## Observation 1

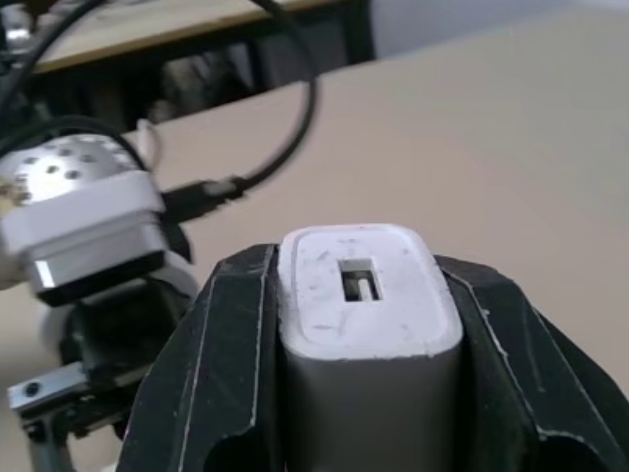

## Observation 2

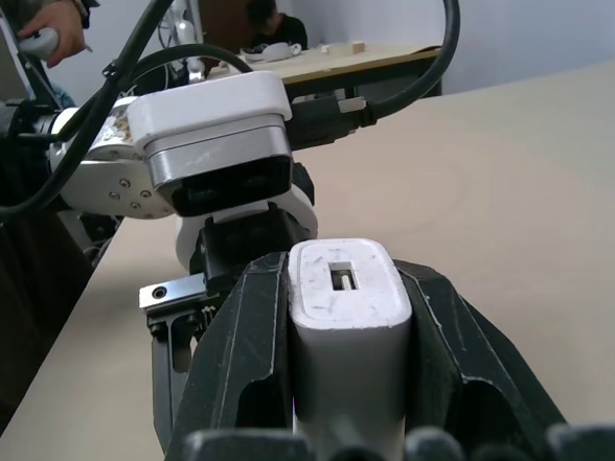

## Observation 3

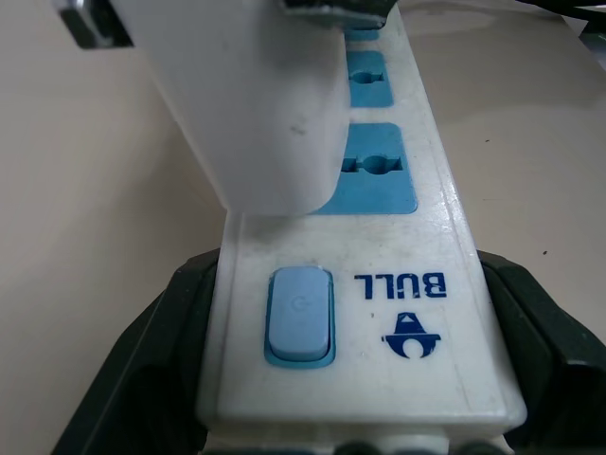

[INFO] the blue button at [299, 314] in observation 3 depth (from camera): 69 mm.
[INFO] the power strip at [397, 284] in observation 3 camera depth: 74 mm.
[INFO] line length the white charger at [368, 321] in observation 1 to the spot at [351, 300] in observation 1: 9 mm.
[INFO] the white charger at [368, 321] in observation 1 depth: 74 mm.
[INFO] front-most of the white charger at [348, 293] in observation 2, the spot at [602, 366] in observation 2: The white charger at [348, 293] in observation 2.
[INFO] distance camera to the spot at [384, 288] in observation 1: 80 mm.
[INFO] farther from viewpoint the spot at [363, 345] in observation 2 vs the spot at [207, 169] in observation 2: The spot at [207, 169] in observation 2.
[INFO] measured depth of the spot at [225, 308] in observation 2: 70 mm.
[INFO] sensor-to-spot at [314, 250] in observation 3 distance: 79 mm.
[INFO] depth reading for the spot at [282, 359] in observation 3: 67 mm.
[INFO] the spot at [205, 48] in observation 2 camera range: 176 mm.
